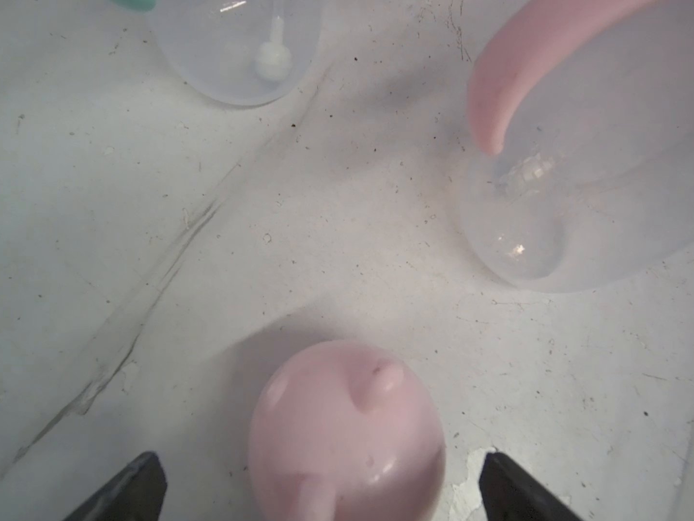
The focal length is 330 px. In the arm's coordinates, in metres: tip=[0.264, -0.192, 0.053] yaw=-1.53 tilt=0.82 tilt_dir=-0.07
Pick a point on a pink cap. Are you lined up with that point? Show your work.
Pink cap: at (344, 452)
Where the gripper would land if it went straight down: (328, 471)
Offset right in the image ≈ 0.002 m
Offset up in the image ≈ 0.006 m
Image right, in the arm's axes = (cos(yaw), sin(yaw)) = (cos(-1.53), sin(-1.53)) = (0.041, -0.999)
Image up, in the arm's axes = (-sin(yaw), cos(yaw)) = (0.999, 0.041)
Move = offset right × image right + offset up × image up = 0.002 × (0.041, -0.999) + 0.006 × (0.999, 0.041) = (0.006, -0.002) m
Target = tip + move = (0.264, -0.192) + (0.006, -0.002) = (0.270, -0.194) m
Distance to move = √(0.006² + (-0.002)²) = 0.006 m
Lined up (within 0.02 m)? 0.006 < 0.02, so yes
